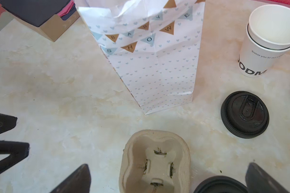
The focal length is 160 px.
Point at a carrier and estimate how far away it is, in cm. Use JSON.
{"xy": [154, 172], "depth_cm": 27.7}
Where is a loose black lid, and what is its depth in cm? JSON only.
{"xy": [244, 114], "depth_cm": 31.3}
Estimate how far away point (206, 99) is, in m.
0.362
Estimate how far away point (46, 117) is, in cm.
38.5
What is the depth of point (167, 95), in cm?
30.9
